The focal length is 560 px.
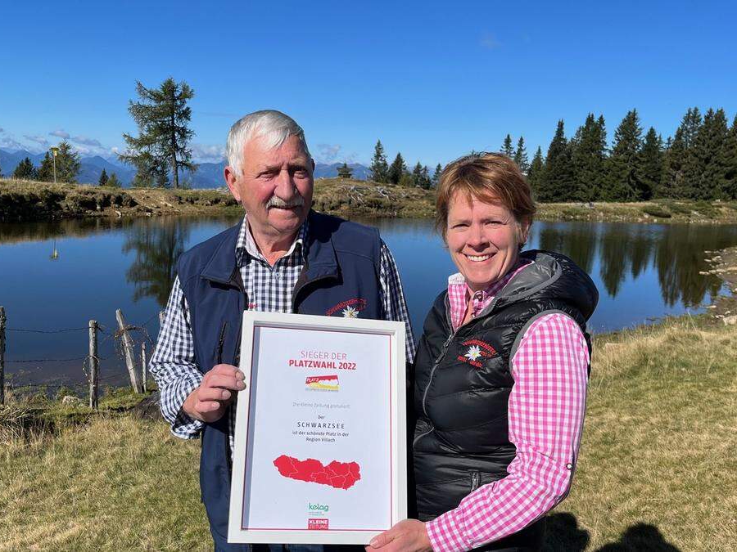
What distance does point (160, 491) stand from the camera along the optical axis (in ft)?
18.5

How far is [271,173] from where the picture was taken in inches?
84.1

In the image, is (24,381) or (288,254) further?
(24,381)

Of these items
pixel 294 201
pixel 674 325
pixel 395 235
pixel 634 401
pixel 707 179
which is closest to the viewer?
pixel 294 201

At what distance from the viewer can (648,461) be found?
5.98 meters

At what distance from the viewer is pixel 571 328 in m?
1.57

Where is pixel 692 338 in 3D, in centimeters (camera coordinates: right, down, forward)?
(626, 122, 1086)

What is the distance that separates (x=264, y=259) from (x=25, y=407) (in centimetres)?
763

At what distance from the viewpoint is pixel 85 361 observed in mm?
10678

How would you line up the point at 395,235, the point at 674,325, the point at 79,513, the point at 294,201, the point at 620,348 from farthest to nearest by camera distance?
the point at 395,235 > the point at 674,325 > the point at 620,348 > the point at 79,513 > the point at 294,201

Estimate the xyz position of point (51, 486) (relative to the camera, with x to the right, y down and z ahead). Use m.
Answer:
(-3.22, 2.15, 5.66)

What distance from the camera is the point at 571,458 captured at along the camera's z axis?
1555mm

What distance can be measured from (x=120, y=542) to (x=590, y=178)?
231 ft

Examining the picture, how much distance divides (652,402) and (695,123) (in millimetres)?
80734

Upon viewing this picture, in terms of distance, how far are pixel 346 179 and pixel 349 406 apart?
68710 mm

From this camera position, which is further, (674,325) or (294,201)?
(674,325)

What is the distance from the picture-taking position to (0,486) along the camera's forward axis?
220 inches

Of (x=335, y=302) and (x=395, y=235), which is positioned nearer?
(x=335, y=302)

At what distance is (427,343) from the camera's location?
1.96 metres

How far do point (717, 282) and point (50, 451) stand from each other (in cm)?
2625

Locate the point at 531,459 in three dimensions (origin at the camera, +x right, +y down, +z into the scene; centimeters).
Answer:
(45, 51, 155)

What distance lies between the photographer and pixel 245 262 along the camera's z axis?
7.50 ft

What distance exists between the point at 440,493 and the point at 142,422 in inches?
277
